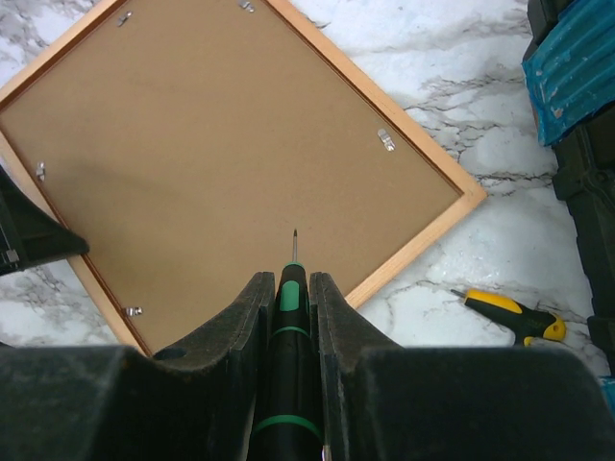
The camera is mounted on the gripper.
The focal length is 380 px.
Query: closer one? the spot at pixel 597,173 / the spot at pixel 17,379
Tell me briefly.
Result: Going with the spot at pixel 17,379.
Query: Can you tell if the spot at pixel 499,78 is more than 80 centimetres away from the camera? True or false?
Result: false
Query: How far is it from the spot at pixel 47,339 over to the spot at pixel 597,173, in cm? Tell me briefly.
Result: Roughly 48.7 centimetres in a straight line.
Query: Please determine how far apart the spot at pixel 17,379 and the spot at pixel 471,15 are. Use cm. Tell me briefly.
Result: About 43.6 centimetres.
